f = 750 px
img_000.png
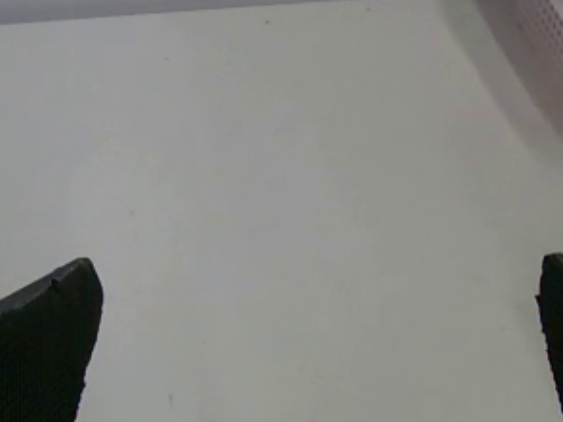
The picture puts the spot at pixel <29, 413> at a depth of 11.8 centimetres.
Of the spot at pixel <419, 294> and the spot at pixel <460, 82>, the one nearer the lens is the spot at pixel <419, 294>.
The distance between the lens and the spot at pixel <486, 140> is 66.6 centimetres.
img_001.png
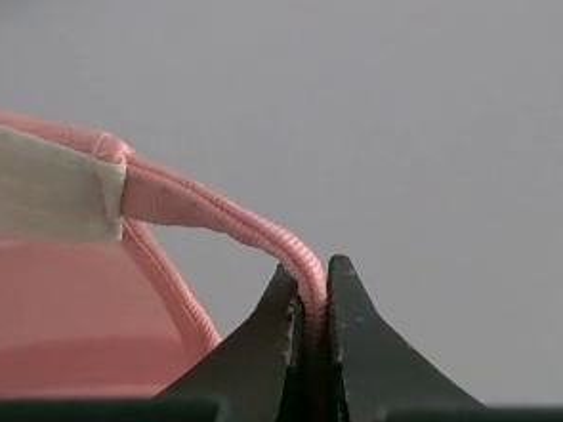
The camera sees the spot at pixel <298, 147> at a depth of 55.7 centimetres.
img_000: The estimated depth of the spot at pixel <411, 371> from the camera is 53.0 centimetres.
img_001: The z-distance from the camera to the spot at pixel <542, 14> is 56.4 centimetres.
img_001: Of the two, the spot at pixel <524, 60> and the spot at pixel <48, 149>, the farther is the spot at pixel <524, 60>.
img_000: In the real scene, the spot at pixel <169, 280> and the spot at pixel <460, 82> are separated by 34.3 centimetres, point to point.
